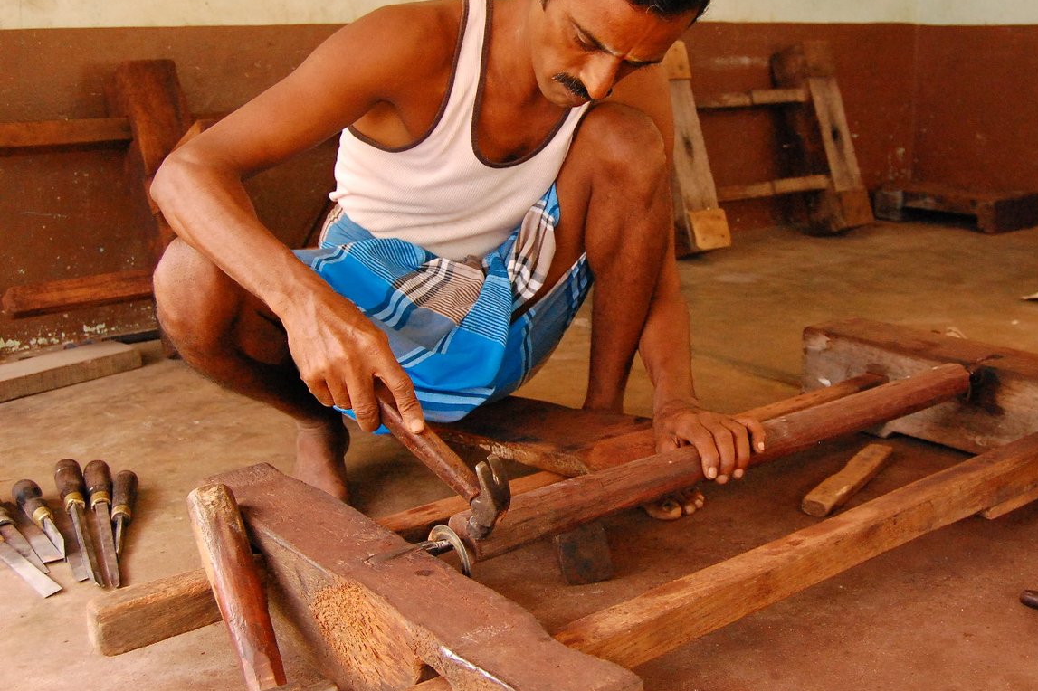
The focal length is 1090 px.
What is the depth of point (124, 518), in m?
1.961
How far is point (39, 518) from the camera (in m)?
1.927
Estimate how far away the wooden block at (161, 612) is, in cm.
128.7
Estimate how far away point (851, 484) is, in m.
1.994
